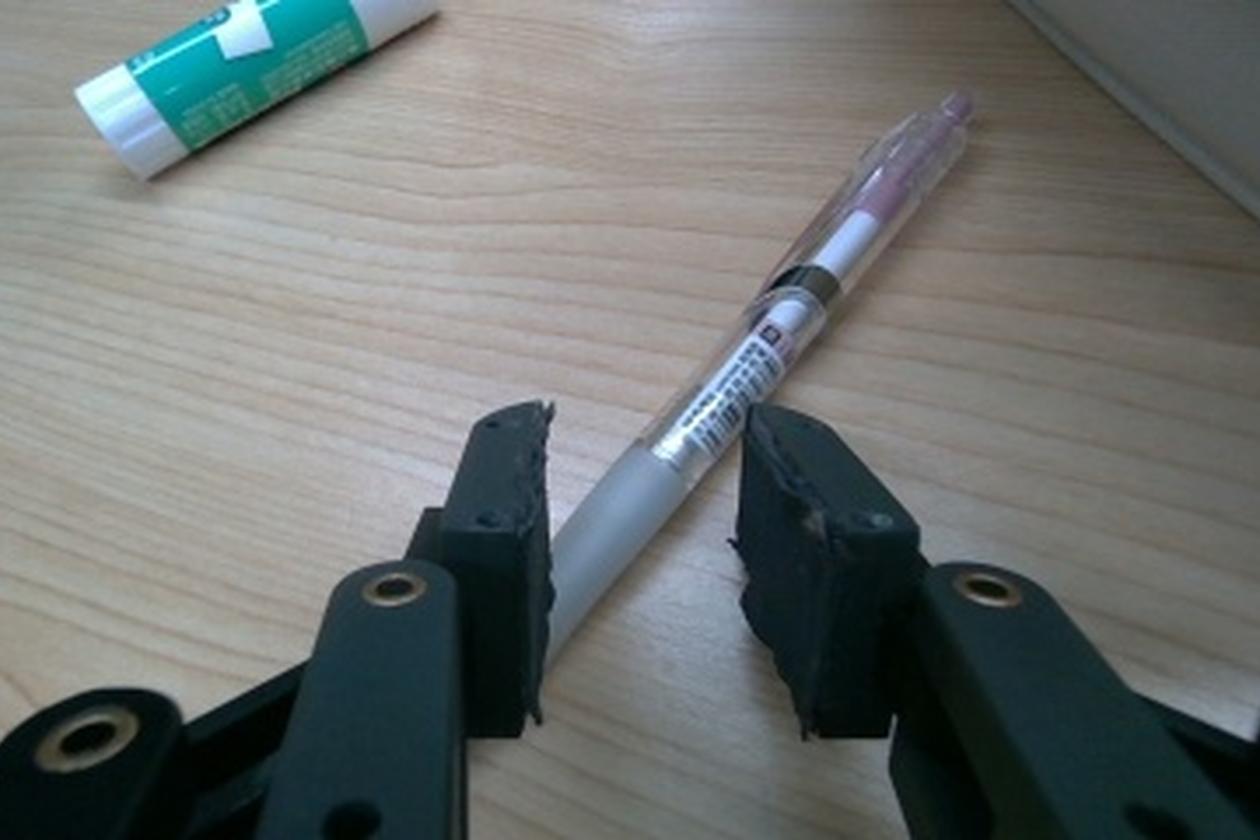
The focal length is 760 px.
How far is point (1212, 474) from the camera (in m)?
0.11
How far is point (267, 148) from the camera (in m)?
0.20
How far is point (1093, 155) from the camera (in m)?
0.14
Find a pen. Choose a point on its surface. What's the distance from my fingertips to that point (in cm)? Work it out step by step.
Where the fingertips would meet: pixel (642, 477), depth ≈ 11.2 cm
Pen: pixel (663, 463), depth ≈ 11.6 cm
Forward = object depth - fingertip depth = 11.6 - 11.2 = 0.4 cm
Right of the fingertips ≈ 0.4 cm
Down from the fingertips ≈ -0.2 cm
Straight-line distance = √(forward² + right² + down²) = √(0.4² + 0.4² + (-0.2)²) = 0.6 cm
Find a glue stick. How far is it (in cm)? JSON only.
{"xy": [169, 99], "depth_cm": 18.6}
